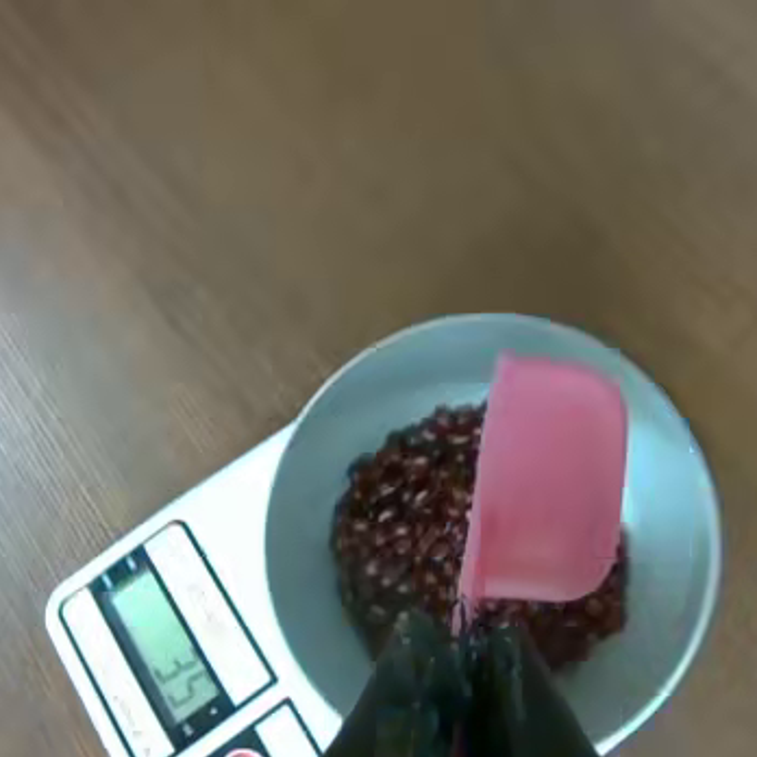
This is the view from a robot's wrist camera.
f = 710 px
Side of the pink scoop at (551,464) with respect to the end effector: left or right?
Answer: right
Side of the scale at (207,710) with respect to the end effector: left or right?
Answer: left
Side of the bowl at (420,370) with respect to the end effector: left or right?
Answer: left
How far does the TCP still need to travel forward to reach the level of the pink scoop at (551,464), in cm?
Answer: about 2.0 cm
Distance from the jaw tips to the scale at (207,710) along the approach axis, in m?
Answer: about 0.096 m
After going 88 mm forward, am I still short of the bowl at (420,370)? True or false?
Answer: true
